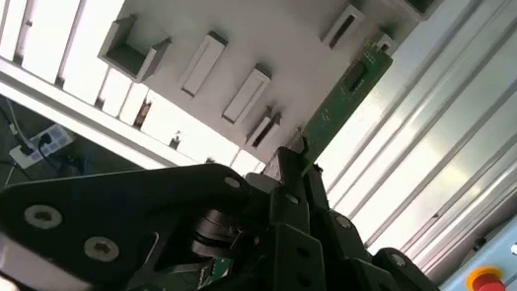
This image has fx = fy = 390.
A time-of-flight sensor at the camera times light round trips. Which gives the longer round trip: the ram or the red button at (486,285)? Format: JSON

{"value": "the red button"}

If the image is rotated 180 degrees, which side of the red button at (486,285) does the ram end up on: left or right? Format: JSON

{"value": "right"}

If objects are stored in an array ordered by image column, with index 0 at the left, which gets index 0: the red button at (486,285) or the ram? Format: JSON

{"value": "the ram"}

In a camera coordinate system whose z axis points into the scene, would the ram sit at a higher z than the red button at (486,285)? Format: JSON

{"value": "no"}

